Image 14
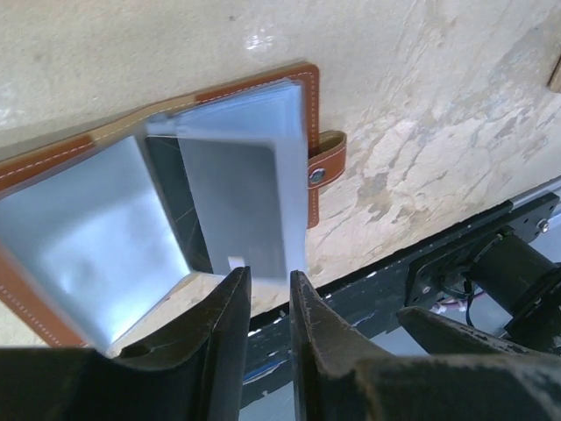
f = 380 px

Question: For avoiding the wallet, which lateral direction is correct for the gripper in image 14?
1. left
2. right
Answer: 2

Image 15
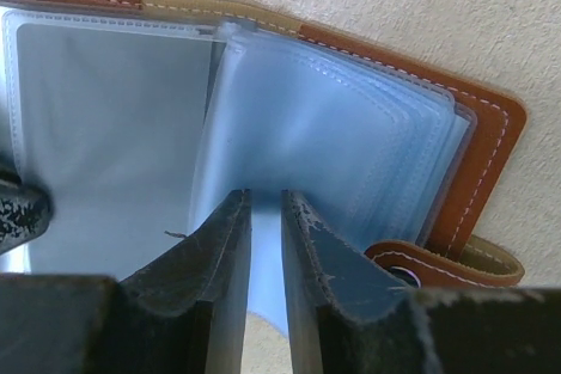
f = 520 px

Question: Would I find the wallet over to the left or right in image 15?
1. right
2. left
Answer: 2

